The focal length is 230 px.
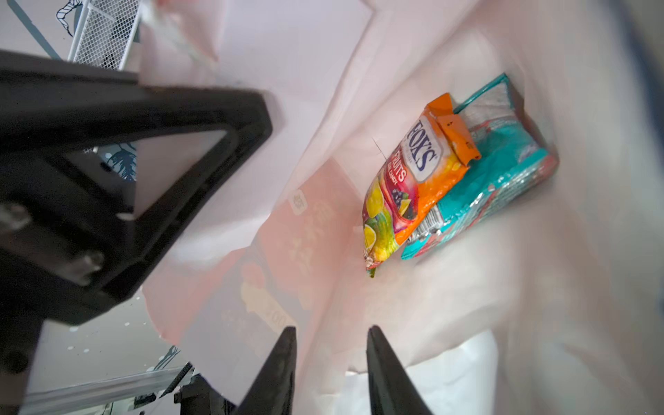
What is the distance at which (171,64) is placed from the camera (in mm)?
58

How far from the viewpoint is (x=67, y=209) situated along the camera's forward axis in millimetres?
63

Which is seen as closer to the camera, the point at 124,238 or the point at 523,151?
the point at 124,238

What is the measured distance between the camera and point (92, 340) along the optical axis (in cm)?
51.8

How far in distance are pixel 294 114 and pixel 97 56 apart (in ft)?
1.660

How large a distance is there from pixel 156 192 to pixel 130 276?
2.8 centimetres

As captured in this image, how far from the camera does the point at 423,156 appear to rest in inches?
7.17

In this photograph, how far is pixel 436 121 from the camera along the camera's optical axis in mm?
188

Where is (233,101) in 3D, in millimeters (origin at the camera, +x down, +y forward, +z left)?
(-29, 71, 30)

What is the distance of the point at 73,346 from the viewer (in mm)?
500

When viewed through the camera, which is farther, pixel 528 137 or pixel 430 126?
pixel 430 126

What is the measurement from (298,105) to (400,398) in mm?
90

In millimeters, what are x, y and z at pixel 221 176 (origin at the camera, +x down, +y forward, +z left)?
(-9, 85, 40)

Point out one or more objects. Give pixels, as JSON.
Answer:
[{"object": "teal packet", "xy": [503, 172]}]

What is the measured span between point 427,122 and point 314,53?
14.4 cm

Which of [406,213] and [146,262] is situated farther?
[406,213]

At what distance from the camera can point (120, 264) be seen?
0.075 m

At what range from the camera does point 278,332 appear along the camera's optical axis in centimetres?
18.2
